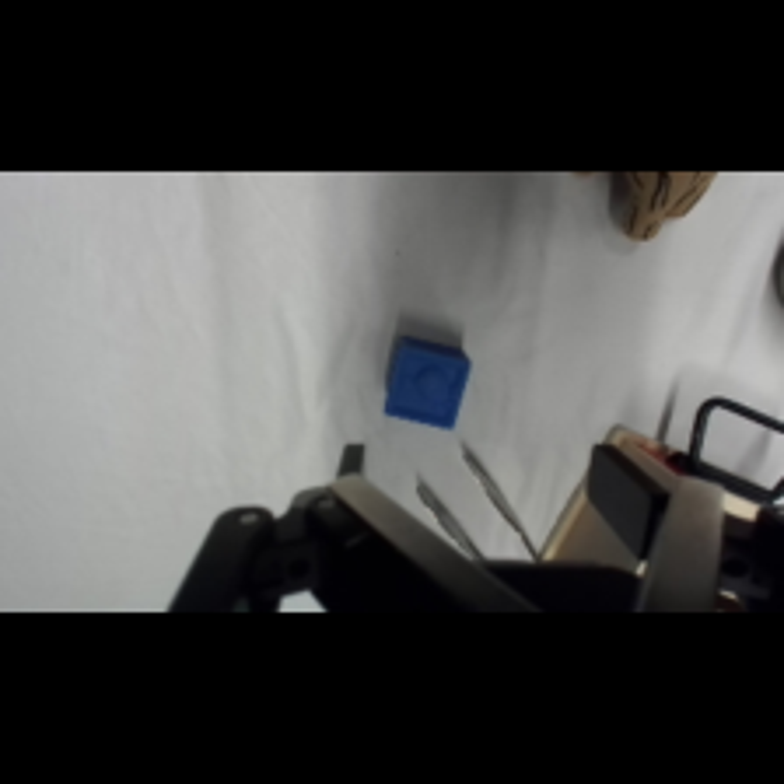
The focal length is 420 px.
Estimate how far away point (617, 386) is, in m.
0.366
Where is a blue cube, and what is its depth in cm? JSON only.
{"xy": [428, 383], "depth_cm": 32.0}
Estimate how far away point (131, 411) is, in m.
0.381
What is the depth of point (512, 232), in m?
0.336
